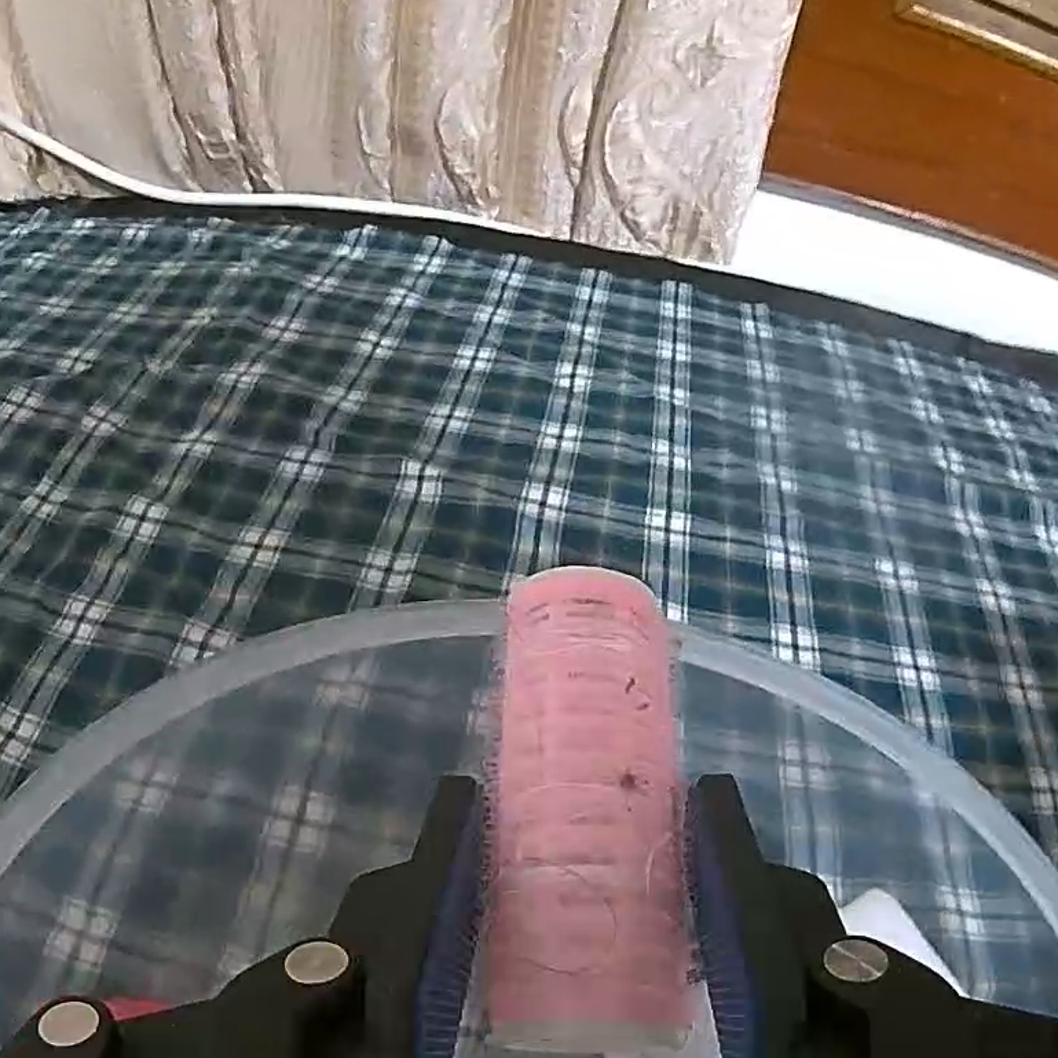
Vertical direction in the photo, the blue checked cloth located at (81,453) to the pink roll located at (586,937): down.
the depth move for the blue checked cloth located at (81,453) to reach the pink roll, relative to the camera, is closer
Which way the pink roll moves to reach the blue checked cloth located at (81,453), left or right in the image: left.
